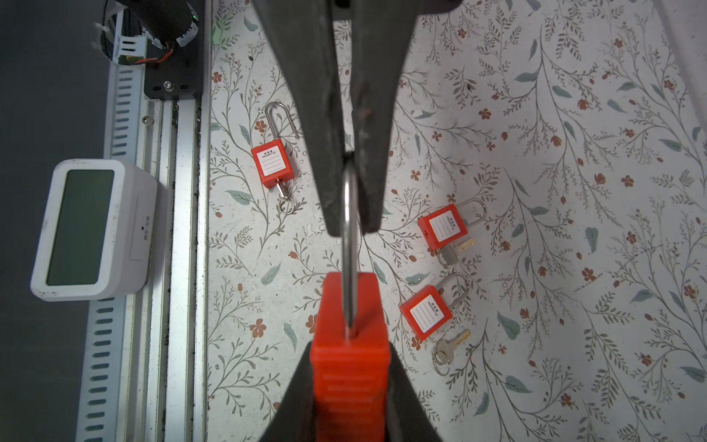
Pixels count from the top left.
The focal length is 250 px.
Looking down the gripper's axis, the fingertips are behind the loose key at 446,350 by 12.7 centimeters.
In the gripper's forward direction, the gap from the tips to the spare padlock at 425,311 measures 13.9 centimeters.
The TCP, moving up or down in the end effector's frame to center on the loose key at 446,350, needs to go 17.4 centimeters down.
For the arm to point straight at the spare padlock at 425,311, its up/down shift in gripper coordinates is 13.0 centimeters down.
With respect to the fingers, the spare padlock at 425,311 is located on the right.
